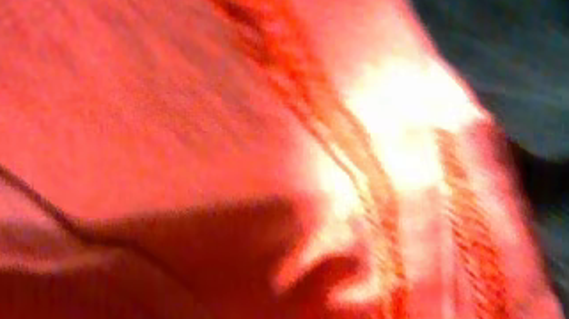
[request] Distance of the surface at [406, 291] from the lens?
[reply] 98 mm
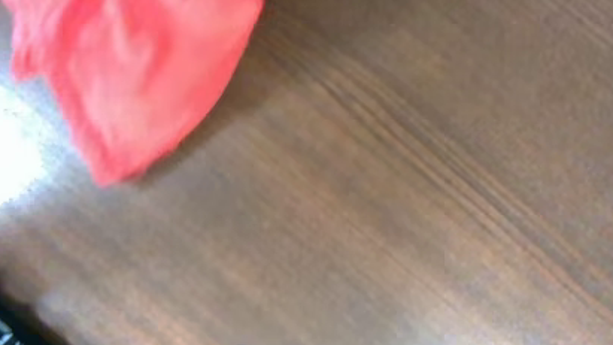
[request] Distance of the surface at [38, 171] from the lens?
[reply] 453 mm
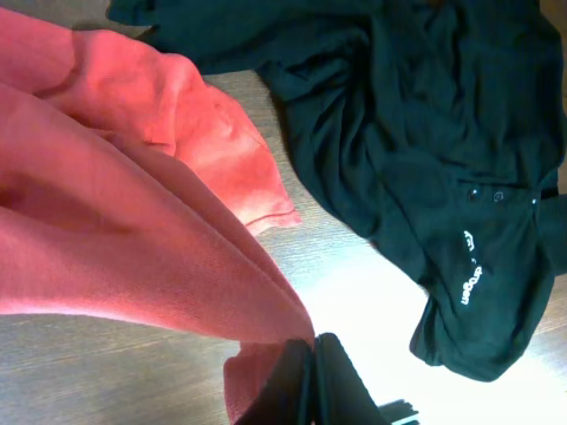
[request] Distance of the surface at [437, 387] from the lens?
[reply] 437 mm
